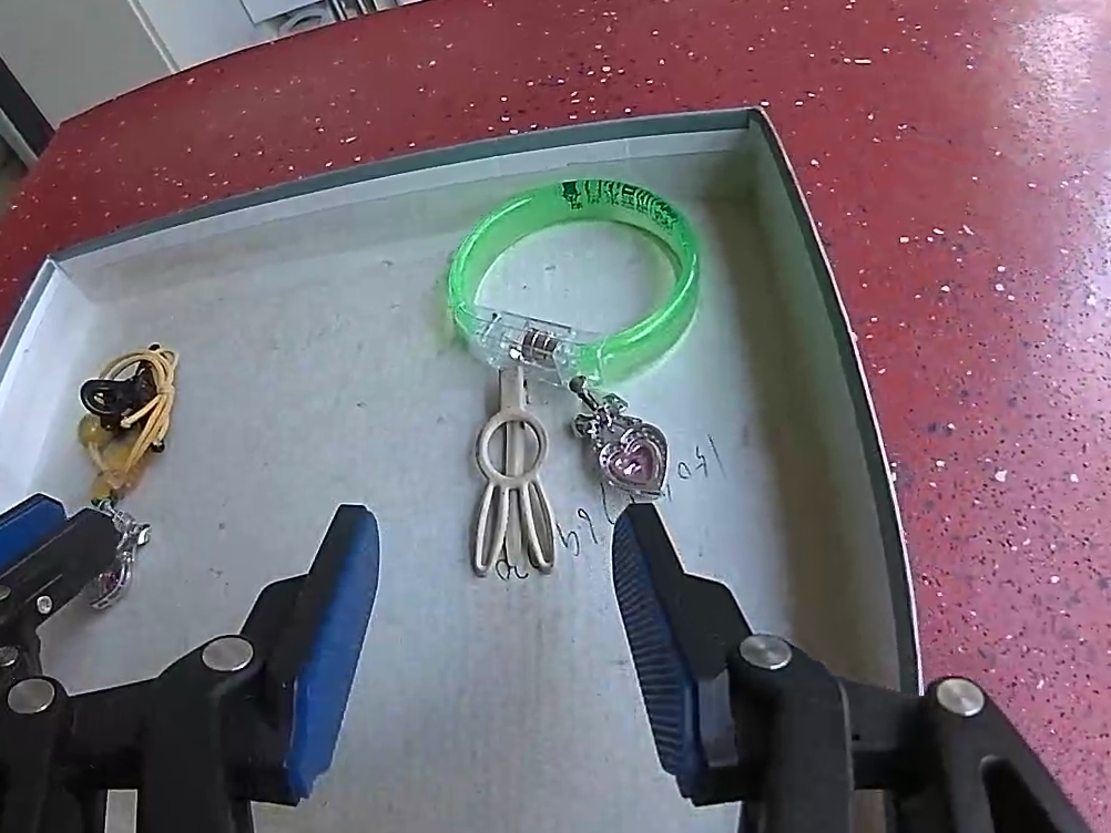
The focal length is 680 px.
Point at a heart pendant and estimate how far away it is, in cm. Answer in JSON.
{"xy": [630, 454], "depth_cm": 16.6}
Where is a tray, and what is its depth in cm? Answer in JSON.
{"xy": [495, 799], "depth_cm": 13.2}
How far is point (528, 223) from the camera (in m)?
0.222
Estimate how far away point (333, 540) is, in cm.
10.9
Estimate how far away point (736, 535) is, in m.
0.152
